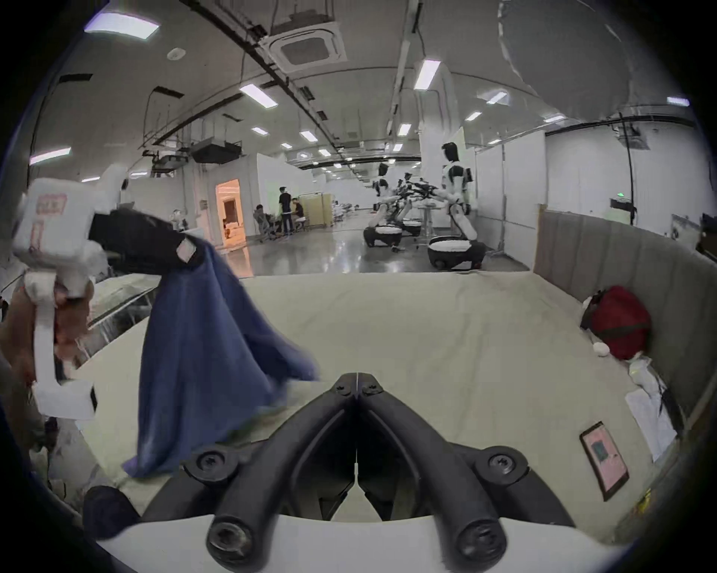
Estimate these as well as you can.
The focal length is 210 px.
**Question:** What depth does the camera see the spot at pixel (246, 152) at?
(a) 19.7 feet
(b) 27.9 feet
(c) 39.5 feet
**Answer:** a

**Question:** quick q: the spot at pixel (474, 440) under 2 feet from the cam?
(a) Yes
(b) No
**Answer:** a

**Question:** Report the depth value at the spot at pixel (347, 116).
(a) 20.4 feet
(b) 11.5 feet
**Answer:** a

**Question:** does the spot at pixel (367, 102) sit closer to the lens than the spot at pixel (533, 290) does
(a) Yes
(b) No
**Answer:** b

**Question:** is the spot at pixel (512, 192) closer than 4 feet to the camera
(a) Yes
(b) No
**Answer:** b

